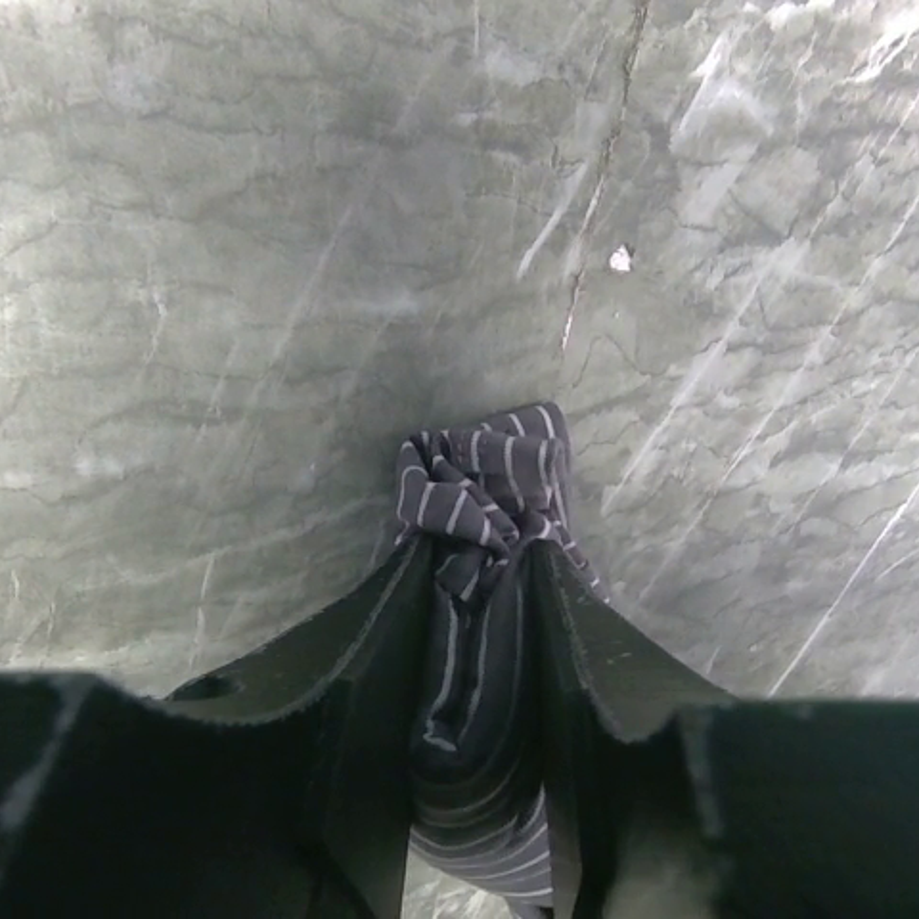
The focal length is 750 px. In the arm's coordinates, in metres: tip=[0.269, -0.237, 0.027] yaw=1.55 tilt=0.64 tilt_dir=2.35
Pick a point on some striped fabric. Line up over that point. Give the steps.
Striped fabric: pixel (481, 487)
Spot straight below the gripper: (484, 553)
Offset right in the picture: about 0.003 m
Offset up in the picture: about 0.011 m
Picture right, in the arm's axes = (cos(yaw), sin(yaw)) = (cos(1.55), sin(1.55)) = (0.021, 1.000)
Picture up, in the arm's axes = (-sin(yaw), cos(yaw)) = (-1.000, 0.021)
Move = offset right * picture right + offset up * picture up = 0.003 * (0.021, 1.000) + 0.011 * (-1.000, 0.021) = (-0.011, 0.003) m
Target = tip + move = (0.269, -0.237) + (-0.011, 0.003) = (0.258, -0.234) m
Distance to move = sqrt((-0.011)^2 + 0.003^2) = 0.011 m
Lined up already (within 0.02 m)? 0.011 < 0.02, so yes
